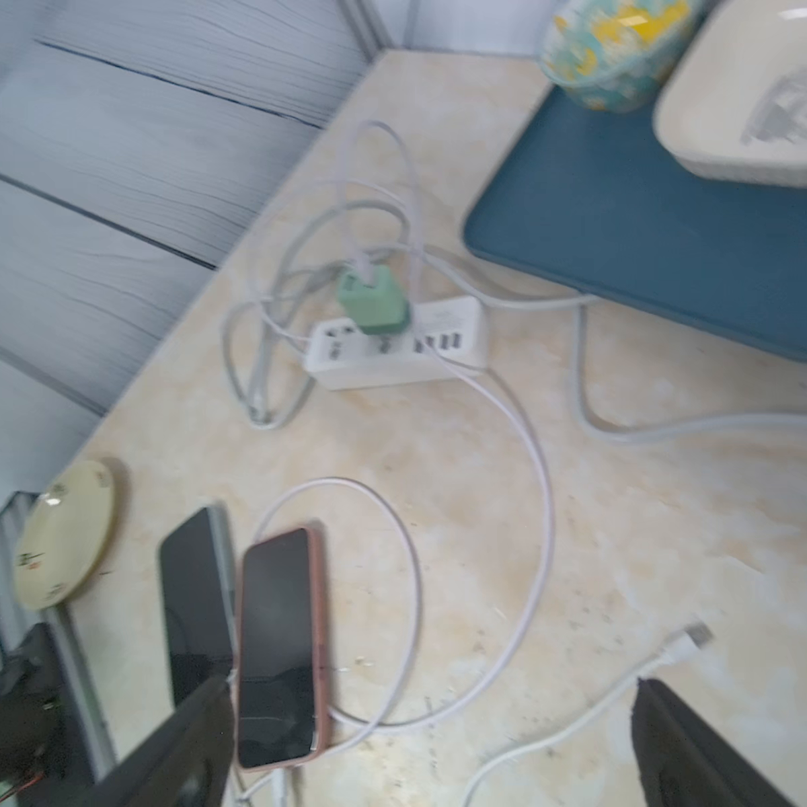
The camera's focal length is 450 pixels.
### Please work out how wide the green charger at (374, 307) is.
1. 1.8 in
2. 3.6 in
1

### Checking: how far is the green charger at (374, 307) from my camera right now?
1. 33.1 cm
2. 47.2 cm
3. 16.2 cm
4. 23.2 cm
1

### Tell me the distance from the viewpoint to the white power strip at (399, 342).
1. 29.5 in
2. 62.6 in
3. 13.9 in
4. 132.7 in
3

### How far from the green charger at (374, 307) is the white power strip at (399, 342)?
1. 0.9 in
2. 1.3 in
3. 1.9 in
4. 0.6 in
2

